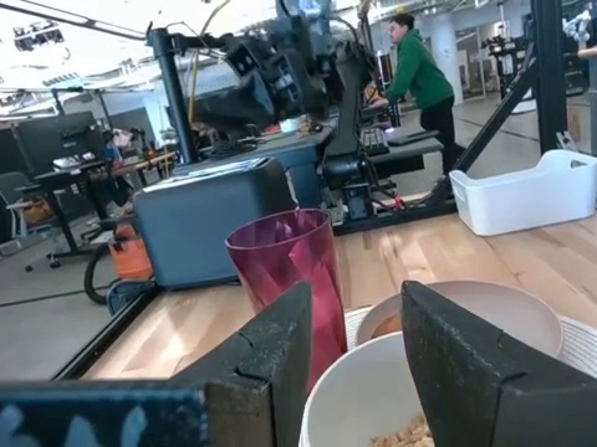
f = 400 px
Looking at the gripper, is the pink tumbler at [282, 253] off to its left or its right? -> Left
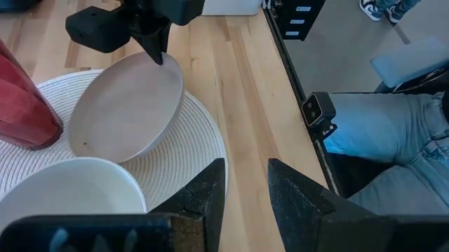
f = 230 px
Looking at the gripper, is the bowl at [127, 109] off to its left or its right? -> Left
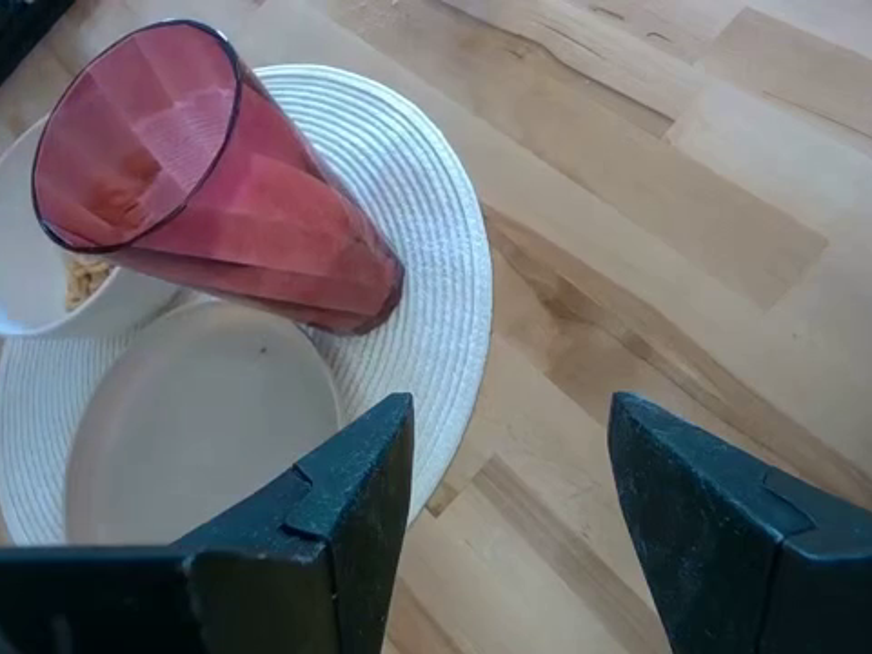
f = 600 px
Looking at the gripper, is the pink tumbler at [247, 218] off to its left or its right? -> Left
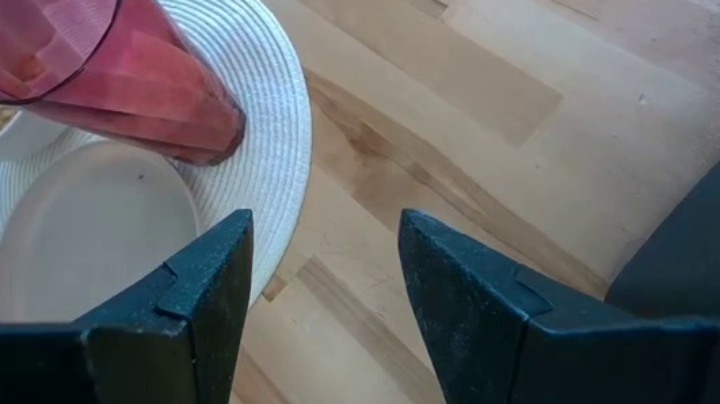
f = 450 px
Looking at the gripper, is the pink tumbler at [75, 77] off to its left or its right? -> Left
